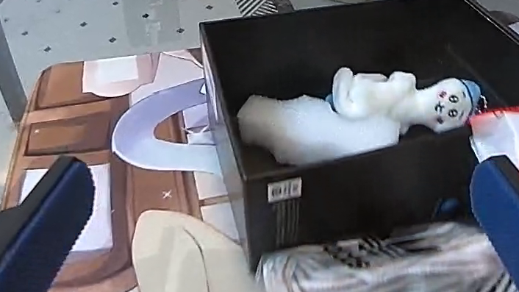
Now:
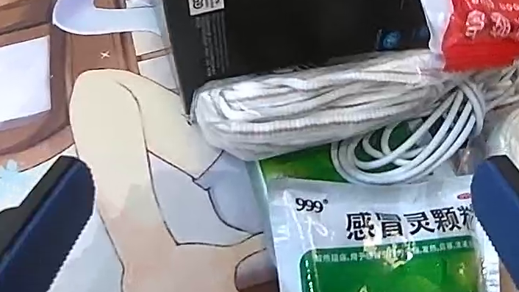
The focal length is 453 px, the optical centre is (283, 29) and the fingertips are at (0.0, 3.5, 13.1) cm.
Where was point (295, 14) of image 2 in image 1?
[363, 196]
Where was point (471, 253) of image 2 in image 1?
out of view
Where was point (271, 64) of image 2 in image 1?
[336, 234]
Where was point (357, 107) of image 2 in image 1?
out of view
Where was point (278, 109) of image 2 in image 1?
out of view
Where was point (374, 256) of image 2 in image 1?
out of view
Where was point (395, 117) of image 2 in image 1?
out of view
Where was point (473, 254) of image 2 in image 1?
out of view
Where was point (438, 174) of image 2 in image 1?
out of view
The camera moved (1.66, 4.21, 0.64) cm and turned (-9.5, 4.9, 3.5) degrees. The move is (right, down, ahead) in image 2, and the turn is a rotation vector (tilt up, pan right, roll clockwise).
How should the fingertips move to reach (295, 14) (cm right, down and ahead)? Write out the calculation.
Match in image 1: (363, 196)
Lens distortion: too large to triangulate
Depth ≈ 17.7 cm
Right of the camera = (x − centre x) × depth / focal length = (295 − 283) × 17.7 / 453 = 0.5 cm
Down from the camera = (y − centre y) × depth / focal length = (14 − 29) × 17.7 / 453 = -0.6 cm
Offset = (right, down, depth) − fingertips = (0.5, -0.6, 17.7) − (0.0, 3.5, 13.1) = (0.5, -4.1, 4.6) cm
Between the fingers? no
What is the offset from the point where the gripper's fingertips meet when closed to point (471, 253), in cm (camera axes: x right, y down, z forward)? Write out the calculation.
Match in image 1: out of view, so can't triangulate
Depth ≈ 12.8 cm
Right of the camera ≈ 6.3 cm
Down from the camera ≈ 7.5 cm
Offset = (right, down, depth) − fingertips = (6.3, 7.5, 12.8) − (0.0, 3.5, 13.1) = (6.3, 4.0, -0.3) cm
Between the fingers? no
